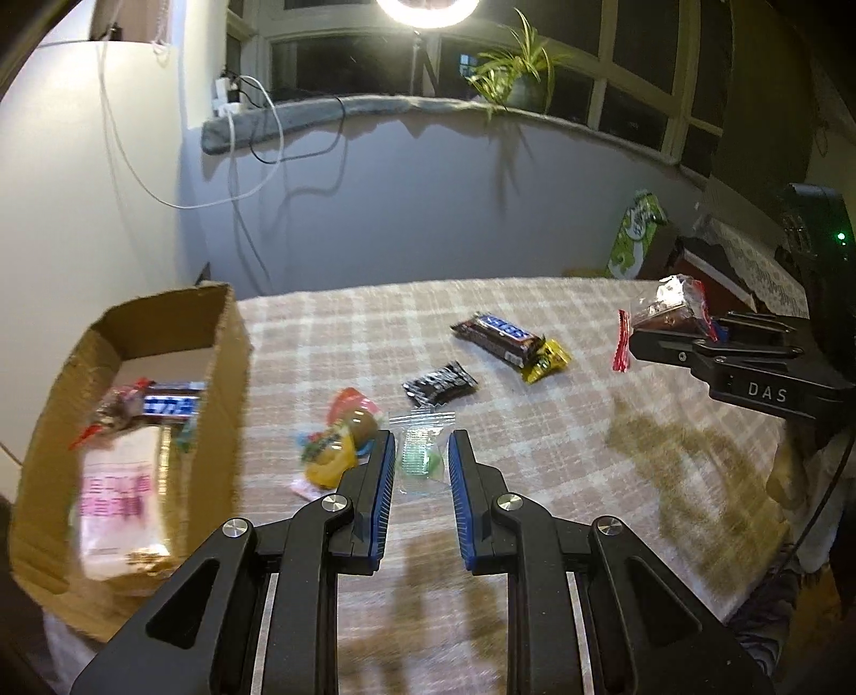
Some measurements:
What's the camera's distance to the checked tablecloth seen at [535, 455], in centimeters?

20.5cm

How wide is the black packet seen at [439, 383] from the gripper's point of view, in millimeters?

25mm

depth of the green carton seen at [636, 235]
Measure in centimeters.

75.9cm

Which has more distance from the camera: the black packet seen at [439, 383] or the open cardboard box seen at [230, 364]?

the black packet

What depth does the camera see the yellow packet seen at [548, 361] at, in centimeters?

25.7cm

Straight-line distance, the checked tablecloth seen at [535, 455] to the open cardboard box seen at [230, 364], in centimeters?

21.2cm

